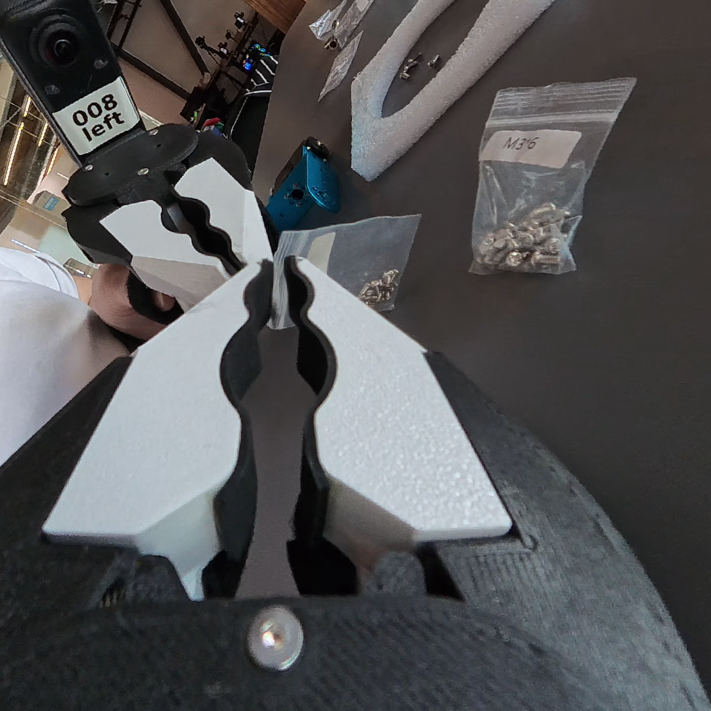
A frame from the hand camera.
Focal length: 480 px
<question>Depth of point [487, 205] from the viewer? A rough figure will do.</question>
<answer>About 15 cm.</answer>
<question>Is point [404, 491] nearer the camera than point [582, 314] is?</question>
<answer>Yes.</answer>
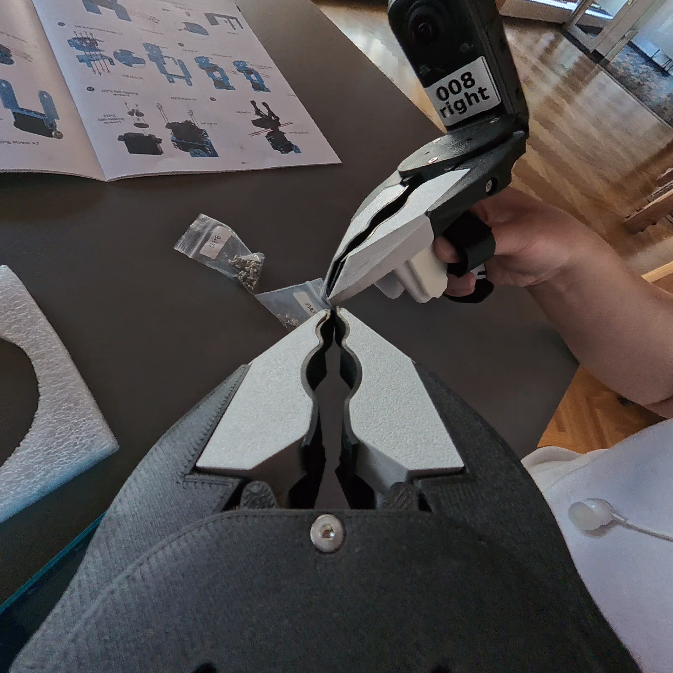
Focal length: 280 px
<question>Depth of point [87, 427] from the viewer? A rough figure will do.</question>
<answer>About 13 cm.</answer>
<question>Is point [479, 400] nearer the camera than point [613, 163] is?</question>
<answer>Yes.</answer>
